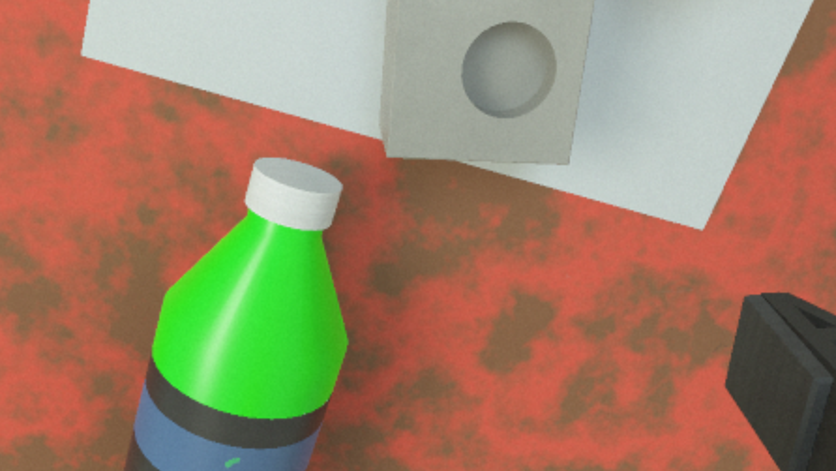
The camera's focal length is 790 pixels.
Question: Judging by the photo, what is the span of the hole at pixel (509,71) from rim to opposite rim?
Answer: 3 cm

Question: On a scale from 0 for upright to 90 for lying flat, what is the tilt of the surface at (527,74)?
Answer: 90°

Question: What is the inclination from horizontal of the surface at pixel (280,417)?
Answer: 26°

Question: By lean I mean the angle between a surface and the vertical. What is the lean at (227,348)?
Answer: 58°

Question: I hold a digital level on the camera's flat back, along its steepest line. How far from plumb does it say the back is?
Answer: 68°

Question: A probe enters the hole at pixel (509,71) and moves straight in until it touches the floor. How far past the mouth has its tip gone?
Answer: 1 cm

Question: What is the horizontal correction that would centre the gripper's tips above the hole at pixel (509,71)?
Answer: 6 cm

